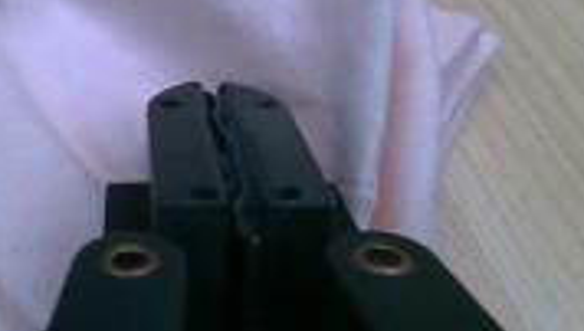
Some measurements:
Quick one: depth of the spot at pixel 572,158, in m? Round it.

0.14 m

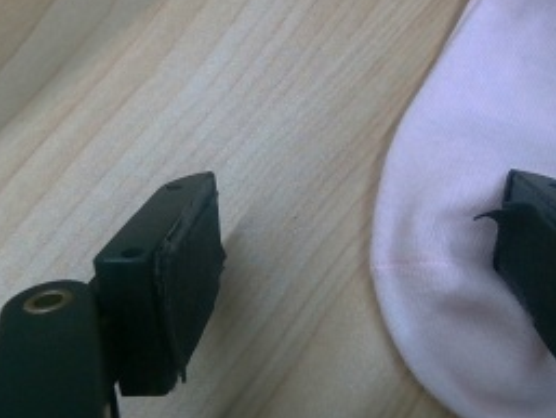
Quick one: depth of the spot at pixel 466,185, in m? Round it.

0.10 m

